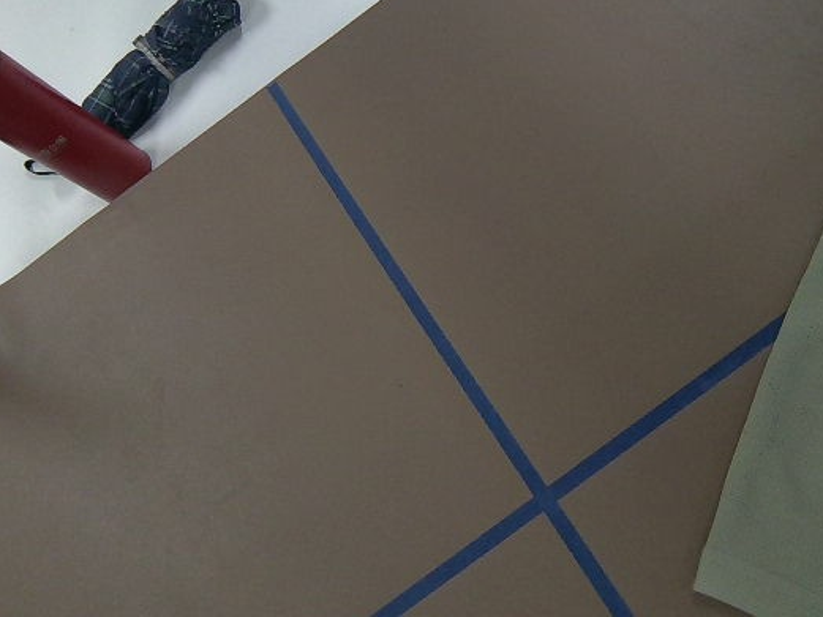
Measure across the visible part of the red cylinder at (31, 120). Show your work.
True size: about 6.3 cm
Opposite edges: (14, 147), (53, 89)
Size in the image = sqrt((53 - 14)^2 + (147 - 89)^2) = 70 px
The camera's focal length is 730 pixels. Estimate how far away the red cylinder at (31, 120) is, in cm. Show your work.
Distance from the camera = focal length * true size / size in the image = 730 * 6.3 / 70 = 65.7 cm
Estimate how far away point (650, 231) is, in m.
0.486
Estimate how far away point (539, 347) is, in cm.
47.9
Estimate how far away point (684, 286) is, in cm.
46.7
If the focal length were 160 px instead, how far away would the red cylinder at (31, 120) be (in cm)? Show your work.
Distance from the camera = focal length * true size / size in the image = 160 * 6.3 / 70 = 14.4 cm
